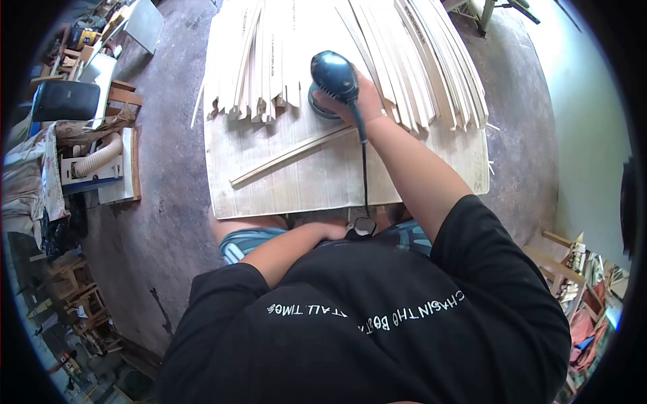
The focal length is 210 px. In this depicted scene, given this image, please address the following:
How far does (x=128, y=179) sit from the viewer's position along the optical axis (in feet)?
3.613

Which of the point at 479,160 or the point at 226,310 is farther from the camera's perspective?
the point at 479,160

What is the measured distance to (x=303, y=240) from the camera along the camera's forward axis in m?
0.456

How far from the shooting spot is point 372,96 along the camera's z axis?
1.092ft

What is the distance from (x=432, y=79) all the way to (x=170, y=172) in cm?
148.4

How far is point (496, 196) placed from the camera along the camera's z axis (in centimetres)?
92.4

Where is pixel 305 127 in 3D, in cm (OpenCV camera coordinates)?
(-2.8, -18.5, 44.9)

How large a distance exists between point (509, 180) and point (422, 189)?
1276 millimetres

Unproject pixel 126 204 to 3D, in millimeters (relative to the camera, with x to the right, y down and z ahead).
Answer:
(-1652, -38, 1214)

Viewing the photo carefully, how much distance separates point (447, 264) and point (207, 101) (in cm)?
61.5

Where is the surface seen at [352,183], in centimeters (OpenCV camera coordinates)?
(7.6, -5.7, 46.1)

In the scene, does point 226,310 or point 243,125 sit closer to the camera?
point 226,310

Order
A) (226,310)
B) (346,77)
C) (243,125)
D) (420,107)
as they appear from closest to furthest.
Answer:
(226,310) < (346,77) < (420,107) < (243,125)

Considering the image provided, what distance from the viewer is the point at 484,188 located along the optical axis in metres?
0.425

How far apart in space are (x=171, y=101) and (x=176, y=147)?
1.199 ft

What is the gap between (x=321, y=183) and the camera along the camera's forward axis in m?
0.469

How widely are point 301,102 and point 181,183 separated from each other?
1098mm

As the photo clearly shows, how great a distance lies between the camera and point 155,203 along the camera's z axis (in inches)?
46.94

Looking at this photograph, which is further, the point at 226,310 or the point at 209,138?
the point at 209,138

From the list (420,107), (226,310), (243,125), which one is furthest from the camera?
(243,125)

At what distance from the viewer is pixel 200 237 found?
1.157 metres

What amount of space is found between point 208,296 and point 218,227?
1.057 feet

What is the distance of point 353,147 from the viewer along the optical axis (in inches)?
17.51
